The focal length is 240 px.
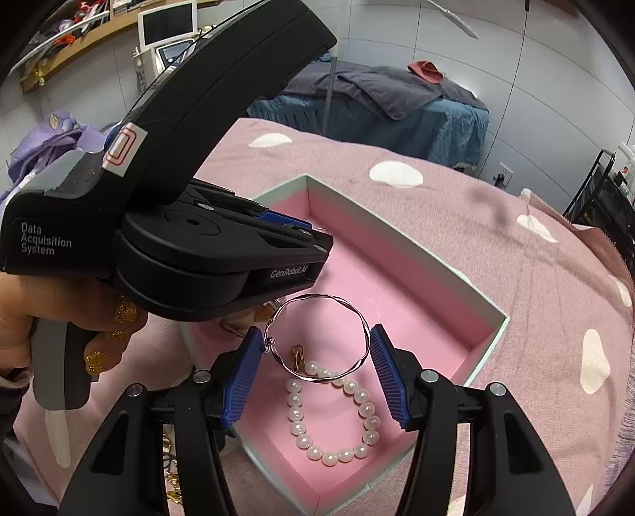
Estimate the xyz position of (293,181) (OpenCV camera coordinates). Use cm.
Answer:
(-2.1, -7.5, 20.5)

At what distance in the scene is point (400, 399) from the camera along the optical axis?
0.071 metres

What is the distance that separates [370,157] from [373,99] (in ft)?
1.385

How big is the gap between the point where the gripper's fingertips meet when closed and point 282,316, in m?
0.055

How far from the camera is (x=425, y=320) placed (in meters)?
0.165

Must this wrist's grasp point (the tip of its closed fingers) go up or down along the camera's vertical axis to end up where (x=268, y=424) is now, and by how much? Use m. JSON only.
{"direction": "down", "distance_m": 0.062}

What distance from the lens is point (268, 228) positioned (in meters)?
0.092

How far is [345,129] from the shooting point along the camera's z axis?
714 mm

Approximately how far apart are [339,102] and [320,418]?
0.812 meters

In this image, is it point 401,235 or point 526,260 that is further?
point 526,260

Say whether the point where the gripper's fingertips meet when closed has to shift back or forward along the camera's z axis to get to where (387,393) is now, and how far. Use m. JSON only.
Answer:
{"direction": "back", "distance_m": 0.043}

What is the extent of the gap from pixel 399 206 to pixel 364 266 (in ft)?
0.280

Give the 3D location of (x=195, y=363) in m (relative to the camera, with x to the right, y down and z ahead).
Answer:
(-0.064, 0.051, 0.110)

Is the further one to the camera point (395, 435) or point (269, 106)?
point (269, 106)

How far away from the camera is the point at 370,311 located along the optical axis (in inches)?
6.90

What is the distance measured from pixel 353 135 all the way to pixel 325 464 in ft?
2.709

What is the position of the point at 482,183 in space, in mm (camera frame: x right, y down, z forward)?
(240, -122, 279)

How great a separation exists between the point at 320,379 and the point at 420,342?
74 millimetres

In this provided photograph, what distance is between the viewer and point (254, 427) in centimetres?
11.9

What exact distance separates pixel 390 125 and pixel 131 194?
2.442 feet

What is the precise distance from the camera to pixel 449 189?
260mm

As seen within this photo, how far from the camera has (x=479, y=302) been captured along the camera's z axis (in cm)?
12.3

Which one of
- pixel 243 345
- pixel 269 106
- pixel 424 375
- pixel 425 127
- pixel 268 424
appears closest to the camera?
pixel 424 375

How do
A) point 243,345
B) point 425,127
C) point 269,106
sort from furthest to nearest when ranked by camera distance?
point 269,106 → point 425,127 → point 243,345

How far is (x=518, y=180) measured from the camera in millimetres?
818

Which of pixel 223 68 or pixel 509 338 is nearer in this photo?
pixel 223 68

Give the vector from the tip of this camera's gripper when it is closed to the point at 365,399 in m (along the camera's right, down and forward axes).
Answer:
(0.029, 0.045, 0.004)
